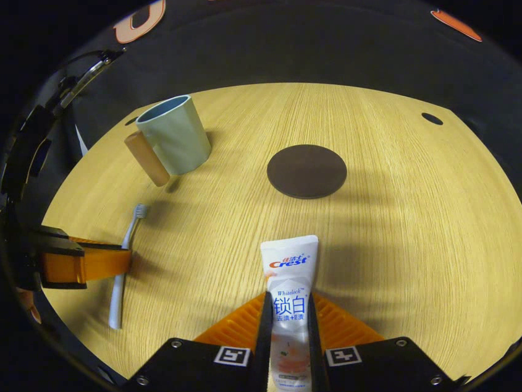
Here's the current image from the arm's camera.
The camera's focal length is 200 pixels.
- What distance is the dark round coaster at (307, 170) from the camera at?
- It's 20.3 centimetres away.
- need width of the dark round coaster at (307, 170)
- About 8.5 centimetres across.
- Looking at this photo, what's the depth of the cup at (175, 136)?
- I'd estimate 17.6 centimetres.
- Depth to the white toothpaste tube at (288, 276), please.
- 14.1 centimetres.
